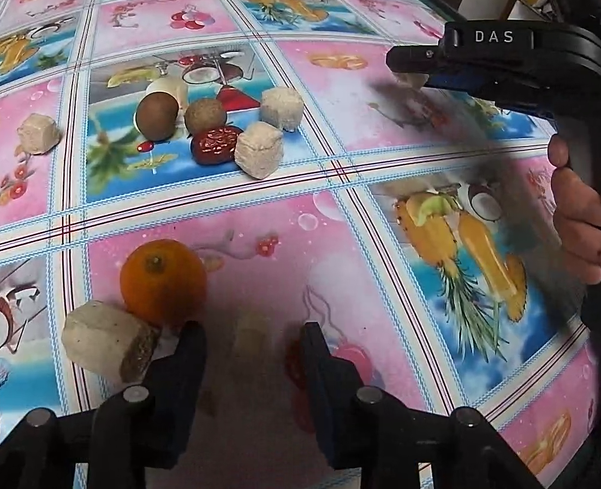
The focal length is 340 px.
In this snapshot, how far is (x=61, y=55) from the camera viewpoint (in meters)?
0.192

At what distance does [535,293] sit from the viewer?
17.3 cm

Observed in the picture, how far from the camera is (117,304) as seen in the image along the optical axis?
0.399ft

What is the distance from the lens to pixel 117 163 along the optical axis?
0.154m

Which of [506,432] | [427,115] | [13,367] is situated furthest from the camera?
[427,115]

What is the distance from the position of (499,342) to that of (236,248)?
0.471ft

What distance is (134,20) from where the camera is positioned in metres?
0.230

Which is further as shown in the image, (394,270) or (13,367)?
(394,270)

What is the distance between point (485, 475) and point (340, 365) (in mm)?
55

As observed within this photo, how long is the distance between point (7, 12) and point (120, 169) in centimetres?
38.2

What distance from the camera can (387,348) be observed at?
0.138m

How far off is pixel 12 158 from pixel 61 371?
0.134m

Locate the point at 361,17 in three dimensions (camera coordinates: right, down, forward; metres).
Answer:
(0.076, -0.248, 0.308)

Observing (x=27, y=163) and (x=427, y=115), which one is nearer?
(x=27, y=163)

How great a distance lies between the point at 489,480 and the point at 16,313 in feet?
0.582

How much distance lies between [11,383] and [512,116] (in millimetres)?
432

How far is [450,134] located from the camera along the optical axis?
0.746 ft

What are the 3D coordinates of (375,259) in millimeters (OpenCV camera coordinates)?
(36, 7, 159)

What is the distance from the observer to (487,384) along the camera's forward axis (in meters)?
0.138

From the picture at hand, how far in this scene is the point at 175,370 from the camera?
0.276 ft

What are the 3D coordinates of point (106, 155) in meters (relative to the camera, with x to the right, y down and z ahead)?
(-0.103, -0.049, 0.155)

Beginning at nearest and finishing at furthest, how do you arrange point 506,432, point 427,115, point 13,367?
1. point 13,367
2. point 506,432
3. point 427,115
